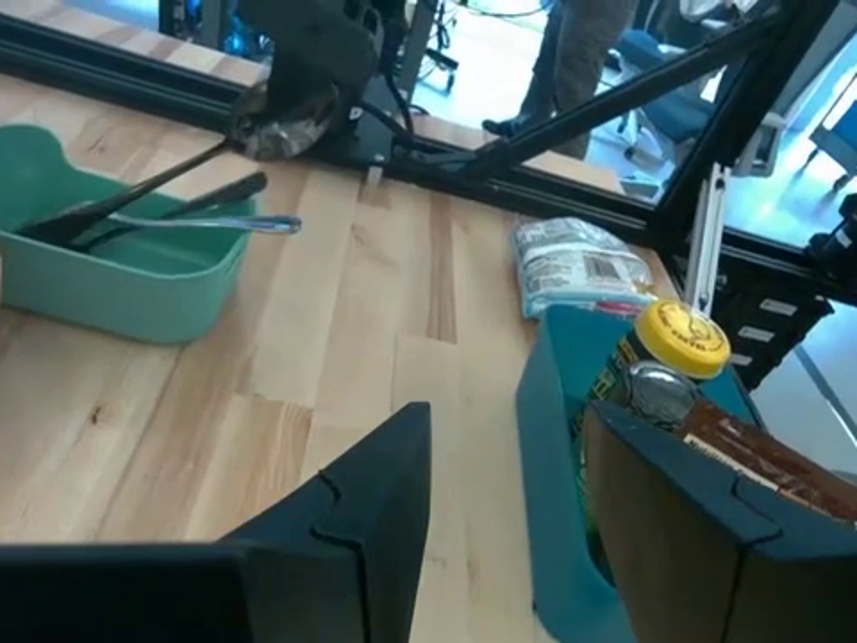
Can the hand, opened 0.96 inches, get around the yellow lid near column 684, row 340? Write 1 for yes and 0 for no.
0
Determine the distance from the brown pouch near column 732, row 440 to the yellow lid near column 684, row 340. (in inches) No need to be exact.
3 inches.
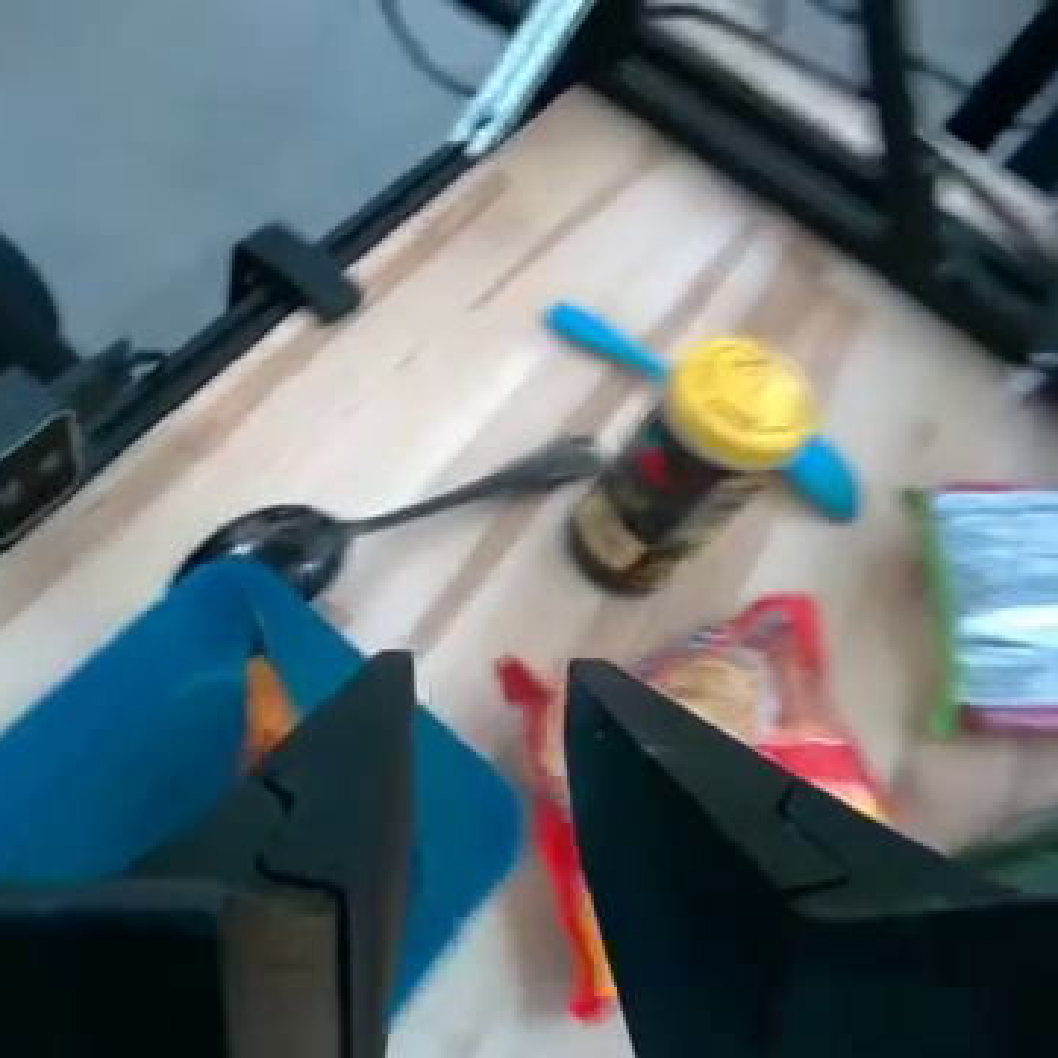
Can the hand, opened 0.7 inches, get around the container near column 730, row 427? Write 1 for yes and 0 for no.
0
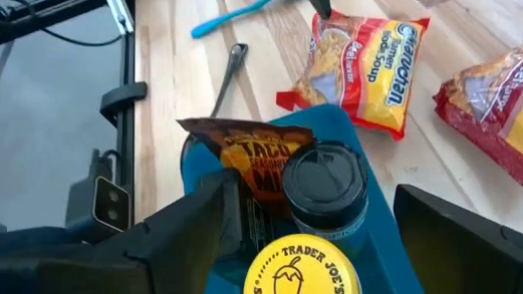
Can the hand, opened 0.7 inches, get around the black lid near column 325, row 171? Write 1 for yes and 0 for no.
0
